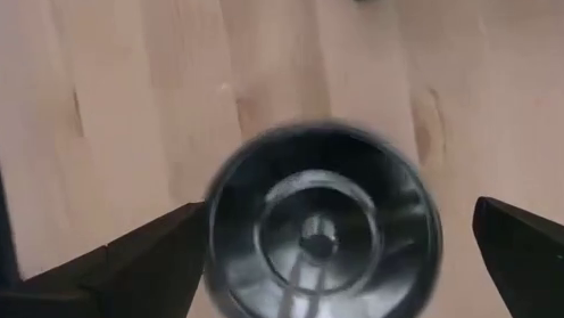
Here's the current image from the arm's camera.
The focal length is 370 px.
the spot at (14, 312) compared to the spot at (438, 40), nearer: the spot at (14, 312)
the spot at (511, 214) depth estimate: 0.09 metres
further back: the spot at (162, 255) or the spot at (457, 315): the spot at (457, 315)
the spot at (457, 315) ↔ the spot at (438, 40) distance: 0.15 metres
farther from lens, the spot at (263, 295) or the spot at (21, 194): the spot at (21, 194)
spatial distance the spot at (14, 312) to the spot at (263, 295): 0.09 metres
straight-line distance the spot at (21, 194) to the spot at (162, 255): 0.20 metres
